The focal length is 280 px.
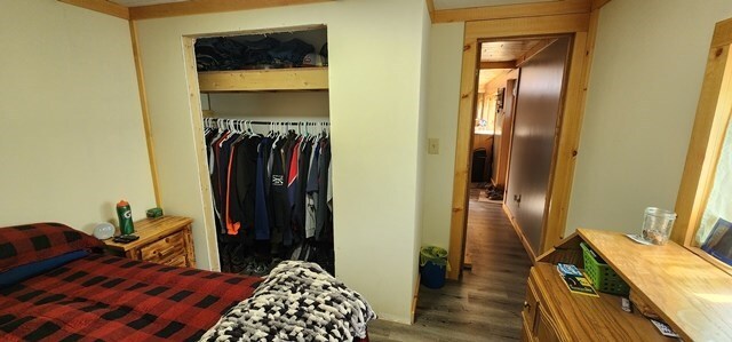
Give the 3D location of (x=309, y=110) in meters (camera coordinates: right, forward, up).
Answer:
(-0.54, 2.68, 0.58)

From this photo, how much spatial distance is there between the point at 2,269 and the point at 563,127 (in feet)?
11.4

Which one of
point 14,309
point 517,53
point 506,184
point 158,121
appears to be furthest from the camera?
point 506,184

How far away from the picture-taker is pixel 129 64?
211 cm

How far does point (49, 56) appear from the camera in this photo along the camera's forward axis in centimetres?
170

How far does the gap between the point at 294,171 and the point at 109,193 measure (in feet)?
4.31

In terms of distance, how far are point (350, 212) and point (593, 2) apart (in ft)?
7.18

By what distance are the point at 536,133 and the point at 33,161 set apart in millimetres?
4012

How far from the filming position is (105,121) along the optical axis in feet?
6.50

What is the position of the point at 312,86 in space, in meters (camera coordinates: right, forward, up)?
(-0.40, 2.12, 0.63)

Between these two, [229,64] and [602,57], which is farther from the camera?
[229,64]

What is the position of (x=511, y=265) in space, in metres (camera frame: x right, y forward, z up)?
(1.48, 2.87, -0.97)

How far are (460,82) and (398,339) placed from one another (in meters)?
1.97

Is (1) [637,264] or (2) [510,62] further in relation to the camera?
(2) [510,62]

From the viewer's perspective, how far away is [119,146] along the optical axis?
2076 mm

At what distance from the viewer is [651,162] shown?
1.34 metres

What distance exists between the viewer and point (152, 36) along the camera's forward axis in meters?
2.08

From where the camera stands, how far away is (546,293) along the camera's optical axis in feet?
3.97

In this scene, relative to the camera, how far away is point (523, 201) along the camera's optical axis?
3500mm

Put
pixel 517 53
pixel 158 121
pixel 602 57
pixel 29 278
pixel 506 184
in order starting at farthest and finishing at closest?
pixel 506 184
pixel 517 53
pixel 158 121
pixel 602 57
pixel 29 278

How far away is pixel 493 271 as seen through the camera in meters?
2.77

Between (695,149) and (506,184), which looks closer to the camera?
(695,149)

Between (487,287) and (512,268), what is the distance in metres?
0.50
